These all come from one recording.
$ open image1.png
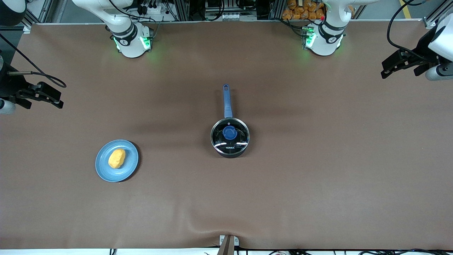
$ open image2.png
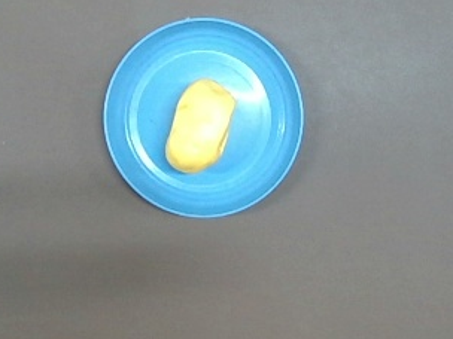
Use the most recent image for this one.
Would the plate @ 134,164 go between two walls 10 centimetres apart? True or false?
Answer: false
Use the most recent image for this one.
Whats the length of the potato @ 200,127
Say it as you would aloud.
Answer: nine centimetres
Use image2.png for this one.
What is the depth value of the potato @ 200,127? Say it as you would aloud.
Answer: fifty-four centimetres
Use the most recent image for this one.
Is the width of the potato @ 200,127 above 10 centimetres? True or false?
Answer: false
